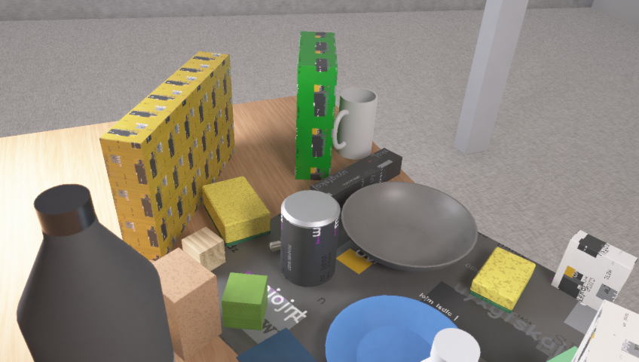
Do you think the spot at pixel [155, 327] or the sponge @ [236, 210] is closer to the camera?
The spot at pixel [155, 327].

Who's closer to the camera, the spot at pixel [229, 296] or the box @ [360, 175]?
The spot at pixel [229, 296].

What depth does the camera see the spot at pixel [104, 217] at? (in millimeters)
758 mm.

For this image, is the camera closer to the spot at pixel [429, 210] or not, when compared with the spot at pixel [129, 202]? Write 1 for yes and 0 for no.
0

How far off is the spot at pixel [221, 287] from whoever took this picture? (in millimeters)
652 mm.

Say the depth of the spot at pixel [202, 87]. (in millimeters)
733 mm.

